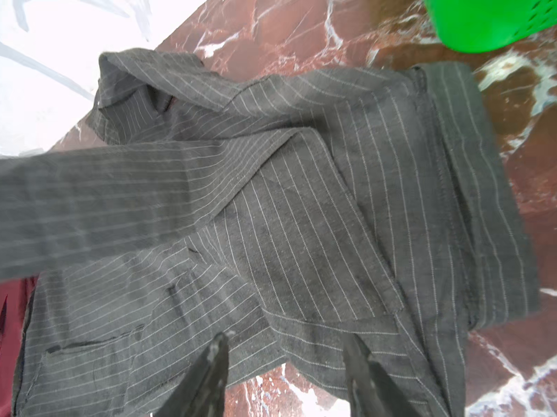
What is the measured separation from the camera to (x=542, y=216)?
0.148 metres

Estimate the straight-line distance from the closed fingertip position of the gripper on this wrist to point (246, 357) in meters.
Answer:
0.139

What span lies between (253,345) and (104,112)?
38.5 cm

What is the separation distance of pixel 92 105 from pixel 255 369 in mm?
579

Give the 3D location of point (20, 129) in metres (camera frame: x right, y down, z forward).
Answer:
(-0.612, -0.178, 0.570)

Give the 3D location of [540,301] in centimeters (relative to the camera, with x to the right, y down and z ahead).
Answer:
(16.2, 5.4, 14.0)

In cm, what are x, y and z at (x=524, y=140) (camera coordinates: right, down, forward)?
(17.0, -4.4, 15.8)

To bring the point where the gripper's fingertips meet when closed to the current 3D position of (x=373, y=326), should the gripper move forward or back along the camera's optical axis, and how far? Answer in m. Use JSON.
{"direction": "forward", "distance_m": 0.068}

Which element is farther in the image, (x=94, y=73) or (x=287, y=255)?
(x=94, y=73)

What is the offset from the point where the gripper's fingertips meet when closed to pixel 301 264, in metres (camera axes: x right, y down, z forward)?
(0.018, -0.008, 0.097)

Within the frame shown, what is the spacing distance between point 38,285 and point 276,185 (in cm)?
48.0

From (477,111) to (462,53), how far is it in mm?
60

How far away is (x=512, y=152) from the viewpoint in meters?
0.160

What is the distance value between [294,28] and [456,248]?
0.910 ft

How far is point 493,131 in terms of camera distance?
0.159 metres

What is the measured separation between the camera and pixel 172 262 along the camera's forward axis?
0.918 feet

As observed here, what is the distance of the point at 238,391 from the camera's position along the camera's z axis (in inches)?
8.81

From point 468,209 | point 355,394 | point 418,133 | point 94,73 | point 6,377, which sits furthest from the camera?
point 94,73

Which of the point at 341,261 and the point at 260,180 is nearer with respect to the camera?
the point at 341,261

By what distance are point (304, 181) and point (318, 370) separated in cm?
14.0

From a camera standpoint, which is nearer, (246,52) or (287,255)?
(287,255)

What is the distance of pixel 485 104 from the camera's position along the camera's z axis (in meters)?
0.173

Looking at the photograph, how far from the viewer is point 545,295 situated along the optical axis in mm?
140

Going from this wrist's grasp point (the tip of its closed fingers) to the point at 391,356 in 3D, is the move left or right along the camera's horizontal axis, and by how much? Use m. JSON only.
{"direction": "right", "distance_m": 0.074}

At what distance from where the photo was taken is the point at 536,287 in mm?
133

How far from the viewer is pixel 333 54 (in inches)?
9.70

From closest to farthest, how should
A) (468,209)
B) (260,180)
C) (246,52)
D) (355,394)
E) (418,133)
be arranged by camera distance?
1. (355,394)
2. (468,209)
3. (418,133)
4. (260,180)
5. (246,52)
